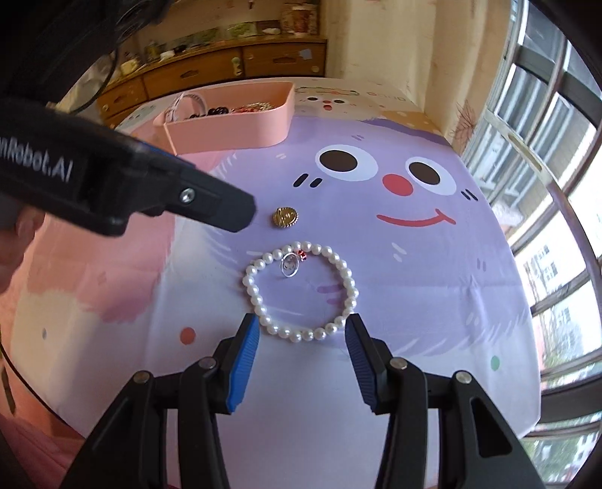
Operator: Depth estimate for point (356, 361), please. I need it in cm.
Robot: 9.7cm
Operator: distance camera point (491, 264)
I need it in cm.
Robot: 16.4cm
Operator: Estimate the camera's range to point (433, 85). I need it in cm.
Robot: 25.3cm
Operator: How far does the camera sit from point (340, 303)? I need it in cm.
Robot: 15.0cm
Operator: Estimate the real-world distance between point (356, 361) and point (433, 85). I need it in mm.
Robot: 421mm
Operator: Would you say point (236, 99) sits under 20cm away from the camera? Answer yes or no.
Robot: no
